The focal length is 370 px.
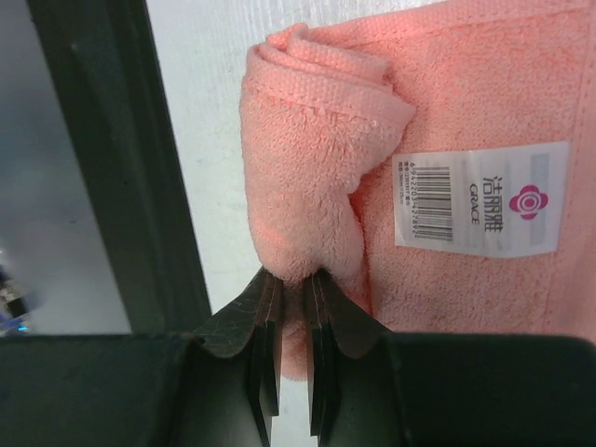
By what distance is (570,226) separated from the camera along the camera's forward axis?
10.2cm

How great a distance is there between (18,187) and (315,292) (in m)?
0.450

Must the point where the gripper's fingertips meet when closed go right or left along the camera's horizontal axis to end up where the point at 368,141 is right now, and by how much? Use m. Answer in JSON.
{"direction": "right", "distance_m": 0.023}

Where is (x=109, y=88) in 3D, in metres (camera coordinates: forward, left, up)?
(0.230, 0.118, 0.085)

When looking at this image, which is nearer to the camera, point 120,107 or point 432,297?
point 432,297

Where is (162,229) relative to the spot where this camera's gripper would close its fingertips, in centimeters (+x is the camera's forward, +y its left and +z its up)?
(10.2, 8.9, 1.4)

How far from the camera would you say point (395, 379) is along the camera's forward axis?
35 millimetres

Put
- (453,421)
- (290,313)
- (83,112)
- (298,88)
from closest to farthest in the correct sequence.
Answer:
(453,421) < (298,88) < (290,313) < (83,112)

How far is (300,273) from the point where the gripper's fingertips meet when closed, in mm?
31

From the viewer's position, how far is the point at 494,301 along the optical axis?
0.114 m

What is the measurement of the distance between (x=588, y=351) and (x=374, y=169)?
93 mm

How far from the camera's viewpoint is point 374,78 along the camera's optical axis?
0.102 m

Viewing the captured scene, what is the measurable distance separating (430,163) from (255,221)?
0.187ft

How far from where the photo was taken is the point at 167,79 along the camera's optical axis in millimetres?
194

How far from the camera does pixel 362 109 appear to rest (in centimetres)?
9.8

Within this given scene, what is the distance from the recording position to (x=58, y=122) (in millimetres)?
292

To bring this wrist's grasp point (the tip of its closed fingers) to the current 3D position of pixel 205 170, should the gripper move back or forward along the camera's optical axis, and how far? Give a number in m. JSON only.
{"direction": "forward", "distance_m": 0.053}

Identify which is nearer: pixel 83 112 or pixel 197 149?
pixel 197 149

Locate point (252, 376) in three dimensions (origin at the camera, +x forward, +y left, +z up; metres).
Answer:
(0.053, 0.006, -0.022)

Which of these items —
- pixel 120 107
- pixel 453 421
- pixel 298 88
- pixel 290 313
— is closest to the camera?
pixel 453 421

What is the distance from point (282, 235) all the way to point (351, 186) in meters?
0.026

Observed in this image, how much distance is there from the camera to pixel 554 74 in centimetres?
9.2

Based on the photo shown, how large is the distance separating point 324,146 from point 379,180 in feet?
0.094

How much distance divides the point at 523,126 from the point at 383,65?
0.041 m

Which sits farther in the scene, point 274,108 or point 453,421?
point 274,108

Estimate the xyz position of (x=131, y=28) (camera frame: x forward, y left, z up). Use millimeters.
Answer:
(197, 89, 105)

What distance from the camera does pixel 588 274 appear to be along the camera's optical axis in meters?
0.105
